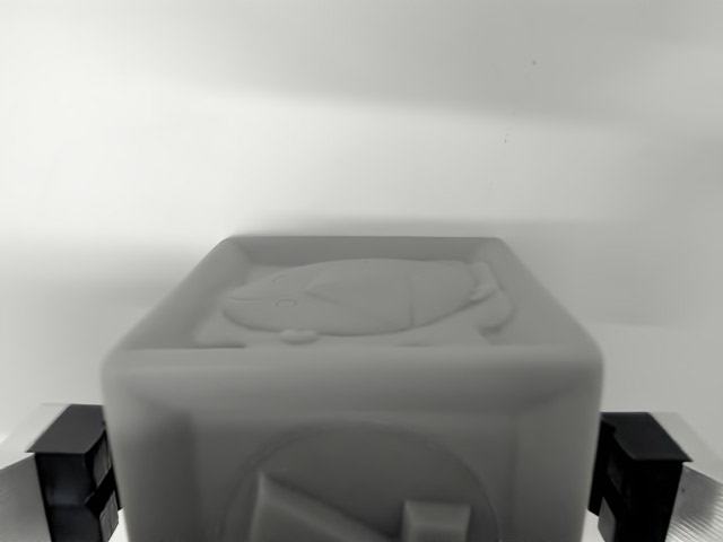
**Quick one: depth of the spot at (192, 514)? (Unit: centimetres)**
7.1 cm

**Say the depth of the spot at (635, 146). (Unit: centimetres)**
10.6 cm

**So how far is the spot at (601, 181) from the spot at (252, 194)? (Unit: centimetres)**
6.6 cm

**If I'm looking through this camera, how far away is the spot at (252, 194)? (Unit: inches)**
4.3 in

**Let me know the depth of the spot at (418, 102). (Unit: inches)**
4.1 in

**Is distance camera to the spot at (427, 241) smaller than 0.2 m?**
Yes

